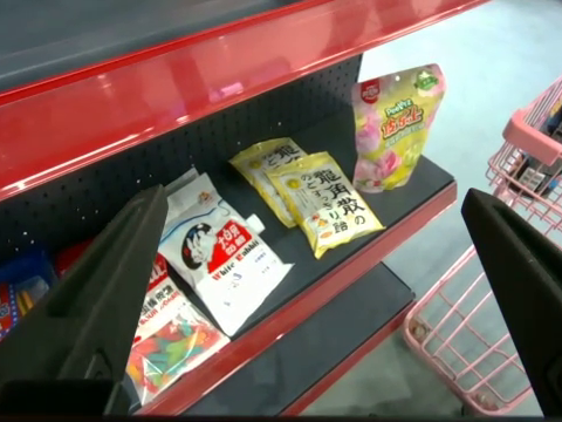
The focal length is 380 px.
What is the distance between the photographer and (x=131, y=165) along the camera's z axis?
0.61 metres

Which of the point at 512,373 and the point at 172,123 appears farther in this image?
the point at 512,373

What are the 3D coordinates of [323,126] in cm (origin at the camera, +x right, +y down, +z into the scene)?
(9.1, -17.8, 81.5)

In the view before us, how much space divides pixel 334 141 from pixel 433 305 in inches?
23.93

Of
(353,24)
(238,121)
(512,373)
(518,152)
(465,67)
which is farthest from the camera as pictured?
(465,67)

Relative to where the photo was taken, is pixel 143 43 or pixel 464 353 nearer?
pixel 143 43

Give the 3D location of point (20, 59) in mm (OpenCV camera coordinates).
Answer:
(-115, -67, 173)

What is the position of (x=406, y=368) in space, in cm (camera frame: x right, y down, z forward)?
(33.4, 41.8, 100.2)

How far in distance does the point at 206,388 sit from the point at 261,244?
0.693ft

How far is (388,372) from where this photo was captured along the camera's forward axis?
99.6 centimetres

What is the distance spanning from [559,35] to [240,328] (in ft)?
9.10

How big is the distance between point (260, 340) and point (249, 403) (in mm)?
381

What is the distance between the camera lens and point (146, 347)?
49.1cm

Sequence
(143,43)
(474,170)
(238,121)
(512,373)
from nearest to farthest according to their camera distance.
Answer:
(143,43)
(238,121)
(512,373)
(474,170)

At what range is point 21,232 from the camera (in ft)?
1.81

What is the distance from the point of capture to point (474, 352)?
1.00 meters

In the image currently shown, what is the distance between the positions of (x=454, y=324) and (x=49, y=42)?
112.6 cm

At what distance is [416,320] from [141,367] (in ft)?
2.40

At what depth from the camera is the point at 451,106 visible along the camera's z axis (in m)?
1.81

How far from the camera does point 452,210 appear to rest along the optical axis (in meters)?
1.32

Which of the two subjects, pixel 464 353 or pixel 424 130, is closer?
pixel 424 130

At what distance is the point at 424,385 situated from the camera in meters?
0.98

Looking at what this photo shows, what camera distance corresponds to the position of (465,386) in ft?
3.03
